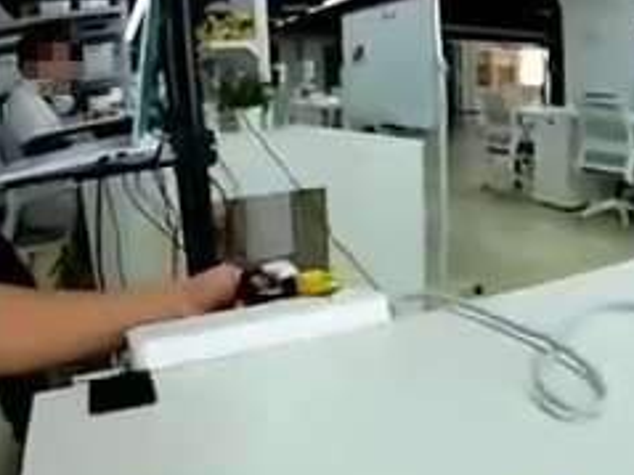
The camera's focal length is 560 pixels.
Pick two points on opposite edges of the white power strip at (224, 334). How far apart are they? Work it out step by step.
Actual size ≈ 22.4 cm
Edges: (130, 352), (389, 305)
Apparent size = √((389 − 130)² + (352 − 305)²) = 263 px
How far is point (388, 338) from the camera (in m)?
0.448
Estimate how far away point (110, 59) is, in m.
4.062
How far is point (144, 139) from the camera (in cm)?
75.6
